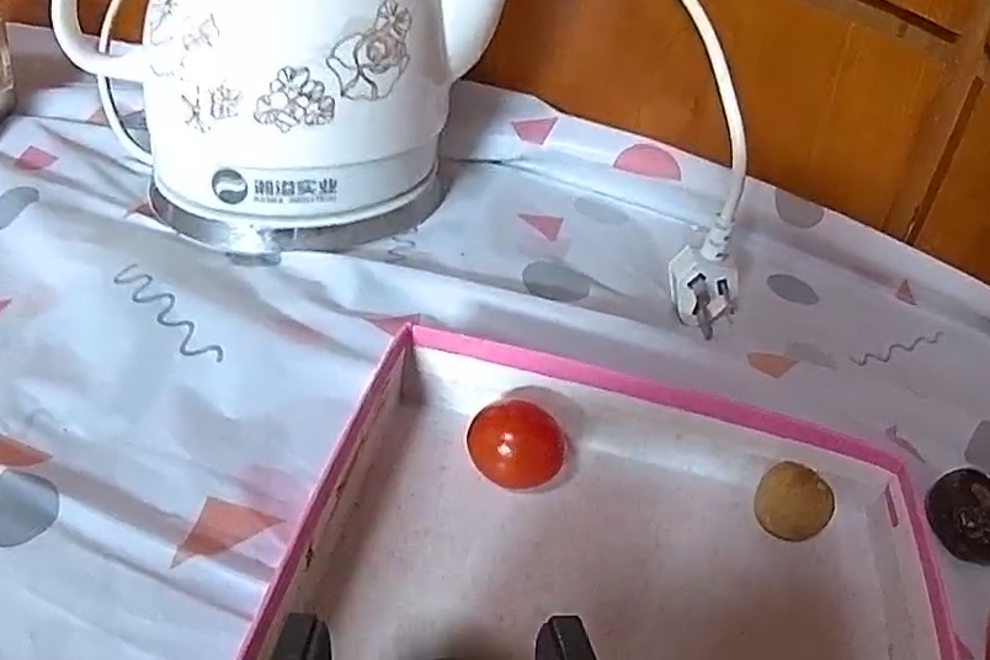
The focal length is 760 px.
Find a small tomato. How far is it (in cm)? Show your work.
Pixel: (517, 445)
Edge pixels: (487, 405), (547, 485)
Apparent size = sqrt((547 - 487)^2 + (485 - 405)^2) = 100 px
Actual size ≈ 3.1 cm
Distance = focal length * actual size / apparent size = 760 * 3.1 / 100 = 23.6 cm
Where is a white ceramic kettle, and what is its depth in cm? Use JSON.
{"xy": [301, 58], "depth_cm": 27.5}
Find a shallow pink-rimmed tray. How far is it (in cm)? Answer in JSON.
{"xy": [631, 384], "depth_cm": 24.5}
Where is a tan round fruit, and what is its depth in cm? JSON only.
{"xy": [794, 498], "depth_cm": 22.5}
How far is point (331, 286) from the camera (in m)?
0.31
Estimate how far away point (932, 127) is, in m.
0.35
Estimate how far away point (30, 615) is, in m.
0.19
